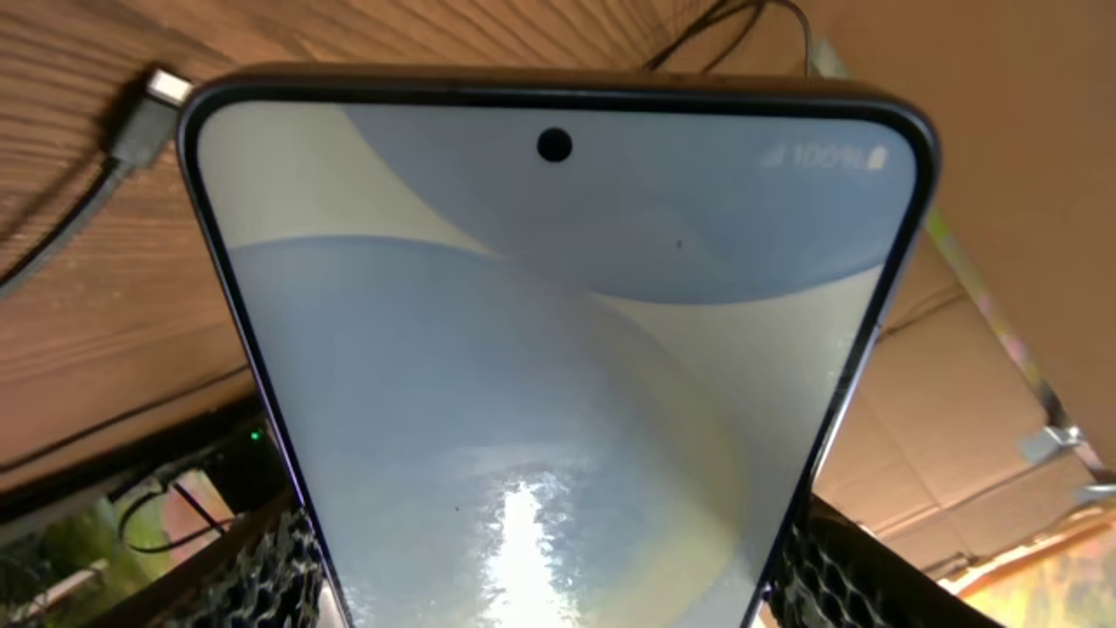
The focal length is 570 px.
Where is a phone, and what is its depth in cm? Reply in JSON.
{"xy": [560, 264], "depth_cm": 6.1}
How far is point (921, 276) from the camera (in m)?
0.91
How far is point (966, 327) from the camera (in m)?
0.91
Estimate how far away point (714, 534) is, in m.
0.08
